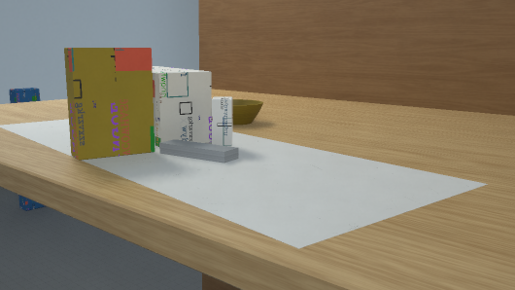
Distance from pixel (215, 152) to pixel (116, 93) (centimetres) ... 12.7
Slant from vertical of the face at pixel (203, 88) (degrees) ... 0
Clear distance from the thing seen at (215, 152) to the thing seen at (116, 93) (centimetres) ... 0.9
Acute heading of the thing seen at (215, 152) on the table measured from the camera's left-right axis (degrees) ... 31
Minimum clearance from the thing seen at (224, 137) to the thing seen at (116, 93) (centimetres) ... 6.7
